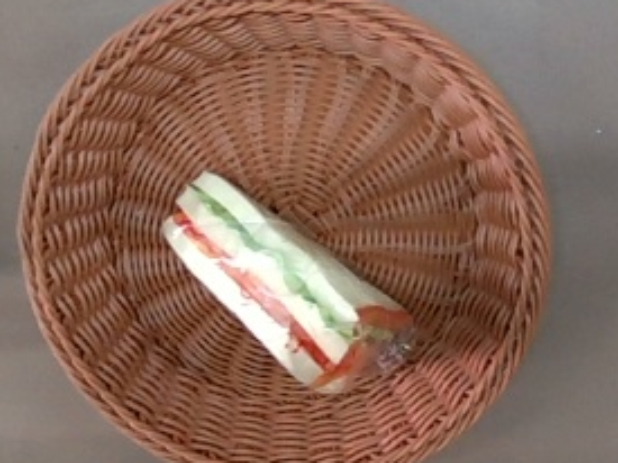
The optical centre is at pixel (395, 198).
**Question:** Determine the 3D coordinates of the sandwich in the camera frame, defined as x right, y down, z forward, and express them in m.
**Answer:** (-0.055, 0.043, 0.447)

